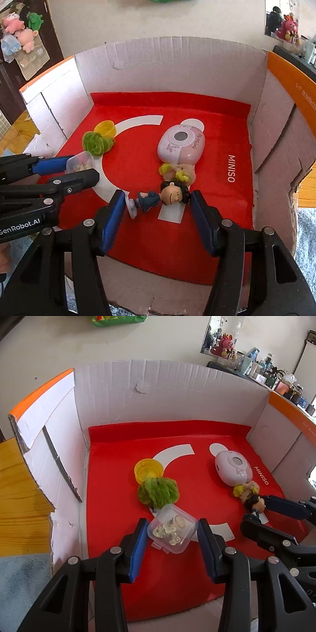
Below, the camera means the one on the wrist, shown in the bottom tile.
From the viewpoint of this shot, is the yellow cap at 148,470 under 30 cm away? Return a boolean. true
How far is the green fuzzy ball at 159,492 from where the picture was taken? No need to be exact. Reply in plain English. Approximately 12 cm.
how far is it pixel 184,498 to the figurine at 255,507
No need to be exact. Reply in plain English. Looks like 8 cm.
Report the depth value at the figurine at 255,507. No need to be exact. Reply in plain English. Maybe 13 cm.
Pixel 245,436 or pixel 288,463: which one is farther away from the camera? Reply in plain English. That's pixel 245,436.
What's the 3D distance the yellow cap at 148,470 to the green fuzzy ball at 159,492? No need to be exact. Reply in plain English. Just about 3 cm.
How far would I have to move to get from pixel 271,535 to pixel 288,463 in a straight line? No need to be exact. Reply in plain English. I'd say 14 cm.
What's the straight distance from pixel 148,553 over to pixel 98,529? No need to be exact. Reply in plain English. I'd say 5 cm.
